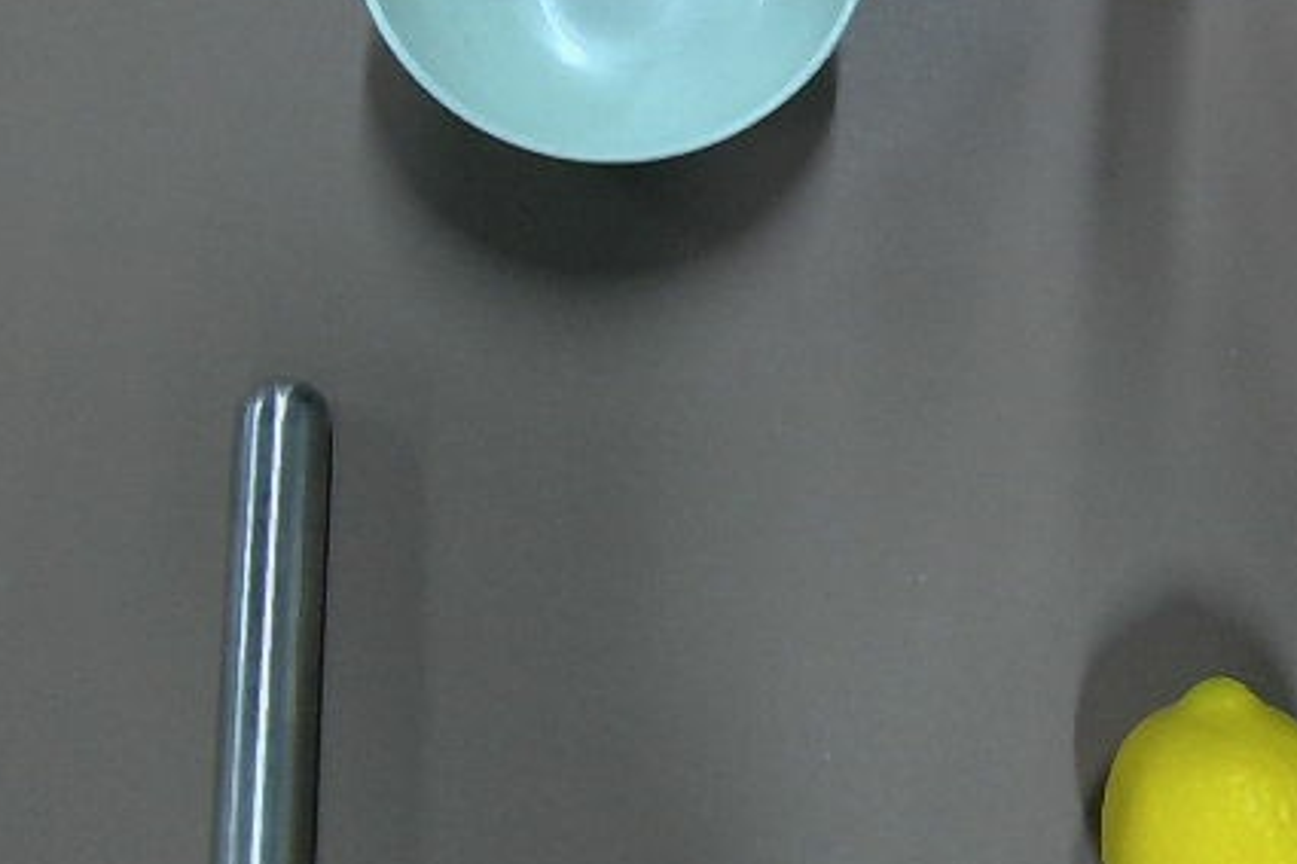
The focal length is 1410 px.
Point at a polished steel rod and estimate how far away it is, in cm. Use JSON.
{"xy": [276, 587], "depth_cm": 37.1}
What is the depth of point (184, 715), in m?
0.383
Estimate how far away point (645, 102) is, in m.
0.397
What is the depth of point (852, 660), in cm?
39.1
